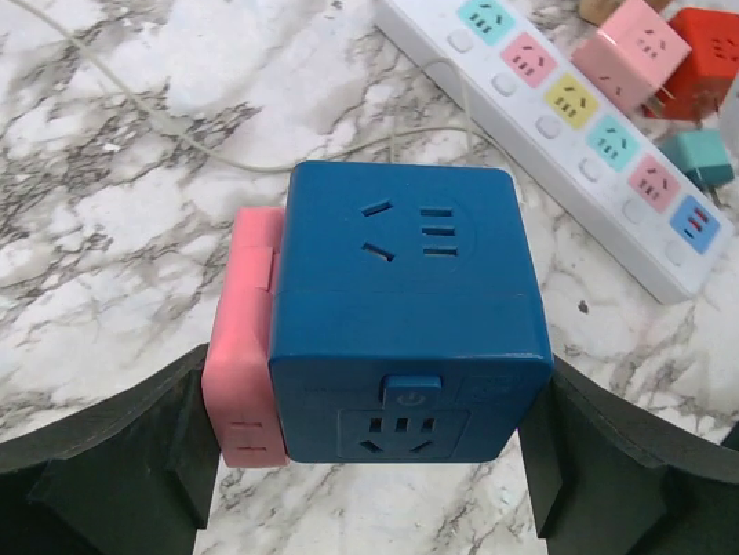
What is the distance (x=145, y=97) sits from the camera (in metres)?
0.340

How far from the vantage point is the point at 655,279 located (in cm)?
37.1

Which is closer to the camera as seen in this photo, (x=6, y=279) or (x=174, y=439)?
(x=174, y=439)

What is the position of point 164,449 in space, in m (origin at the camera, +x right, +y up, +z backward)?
(-0.039, -0.033, -0.105)

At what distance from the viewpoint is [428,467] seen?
320 mm

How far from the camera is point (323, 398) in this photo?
4.61 inches

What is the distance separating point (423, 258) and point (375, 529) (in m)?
0.236

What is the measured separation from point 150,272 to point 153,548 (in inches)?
9.28

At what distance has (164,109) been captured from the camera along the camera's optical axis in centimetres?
34.1

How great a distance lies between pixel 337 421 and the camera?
0.409 feet

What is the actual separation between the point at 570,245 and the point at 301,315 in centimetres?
31.7

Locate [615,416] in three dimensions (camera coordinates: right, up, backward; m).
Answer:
(0.043, -0.024, -0.092)

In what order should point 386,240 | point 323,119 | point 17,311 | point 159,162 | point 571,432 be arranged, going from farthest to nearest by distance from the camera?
point 323,119 > point 159,162 > point 17,311 > point 386,240 > point 571,432

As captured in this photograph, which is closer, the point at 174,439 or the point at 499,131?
the point at 174,439

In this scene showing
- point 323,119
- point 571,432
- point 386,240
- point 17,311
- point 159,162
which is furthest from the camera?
point 323,119

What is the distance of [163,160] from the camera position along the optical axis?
1.089ft

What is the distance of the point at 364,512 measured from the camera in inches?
12.02

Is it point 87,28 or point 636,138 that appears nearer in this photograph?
point 87,28

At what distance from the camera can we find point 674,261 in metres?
0.364

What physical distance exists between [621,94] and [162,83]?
313mm

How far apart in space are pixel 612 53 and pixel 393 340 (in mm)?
348

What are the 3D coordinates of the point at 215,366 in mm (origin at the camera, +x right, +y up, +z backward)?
(-34, -20, -121)

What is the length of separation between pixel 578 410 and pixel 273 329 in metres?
0.061
